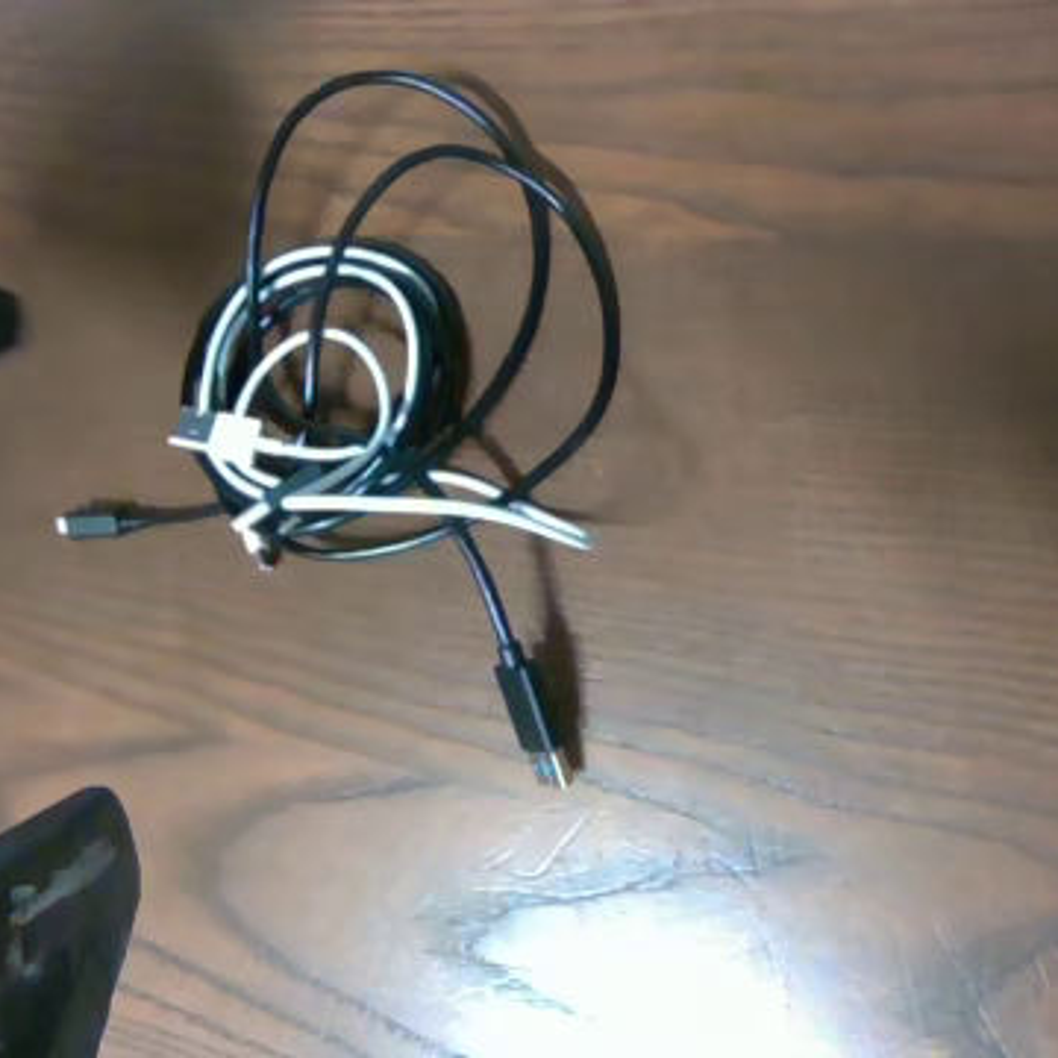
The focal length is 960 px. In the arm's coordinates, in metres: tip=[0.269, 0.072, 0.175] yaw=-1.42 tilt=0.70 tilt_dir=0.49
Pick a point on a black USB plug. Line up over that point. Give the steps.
Black USB plug: pixel (521, 680)
Where the gripper would land: (775, 787)
Gap right in the image ≈ -0.070 m
Gap up in the image ≈ 0.030 m
Image right, in the arm's axes = (cos(yaw), sin(yaw)) = (cos(-1.42), sin(-1.42)) = (0.150, -0.989)
Image up, in the arm's axes = (-sin(yaw), cos(yaw)) = (0.989, 0.150)
Move = gap right × image right + gap up × image up = -0.070 × (0.150, -0.989) + 0.030 × (0.989, 0.150) = (0.019, 0.074) m
Goal = tip + move = (0.269, 0.072) + (0.019, 0.074) = (0.288, 0.146) m
Length of the move = √(0.019² + 0.074²) = 0.076 m
Lined up to begin with (within 0.02 m)? 0.076 ≥ 0.02, so no
